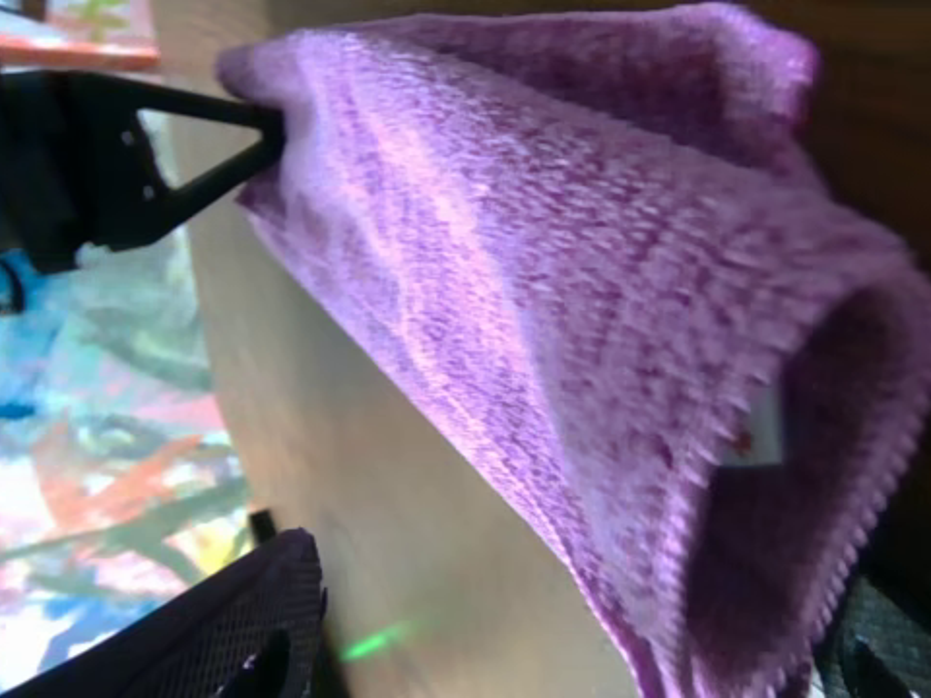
For the fingertips to be even with the purple cloth seen at (545, 210), the arm must advance 0.6 cm.
The up/down offset of the purple cloth seen at (545, 210) from the tool axis, in the gripper frame, is 5.4 cm up.
